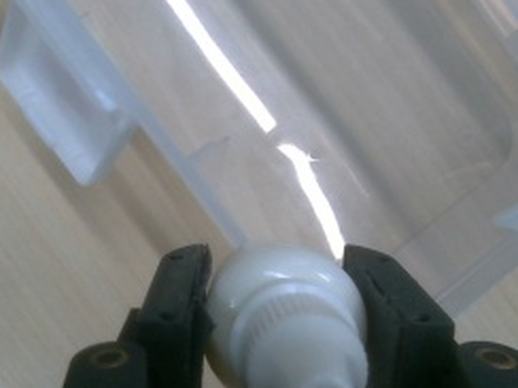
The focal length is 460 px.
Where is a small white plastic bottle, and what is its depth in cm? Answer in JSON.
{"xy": [287, 333], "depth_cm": 7.2}
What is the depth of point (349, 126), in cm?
26.3
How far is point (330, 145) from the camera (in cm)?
26.2
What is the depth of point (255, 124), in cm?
26.0
